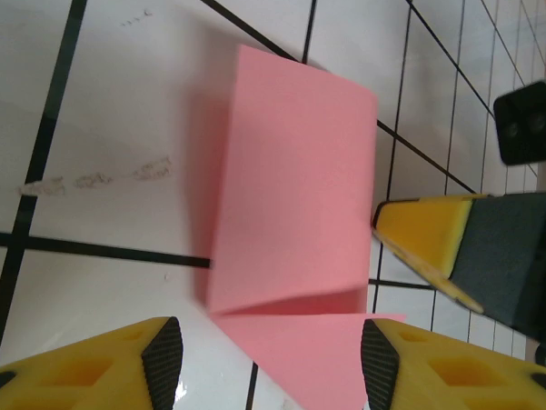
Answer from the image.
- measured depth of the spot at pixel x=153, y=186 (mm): 124
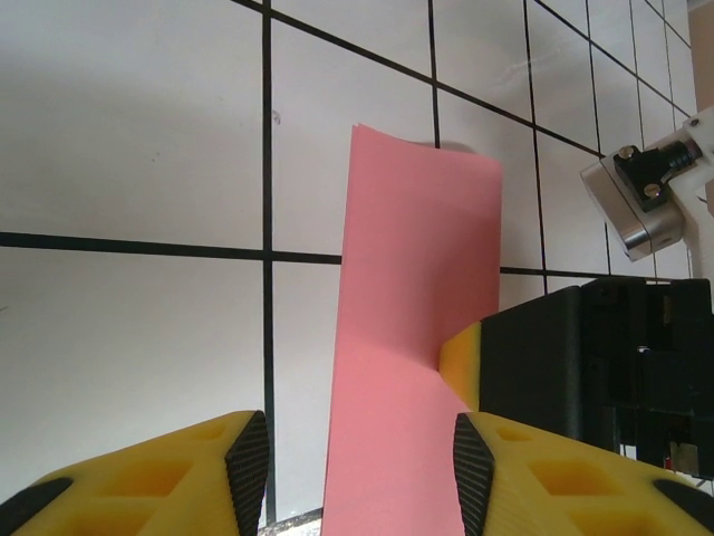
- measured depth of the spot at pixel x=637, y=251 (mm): 186
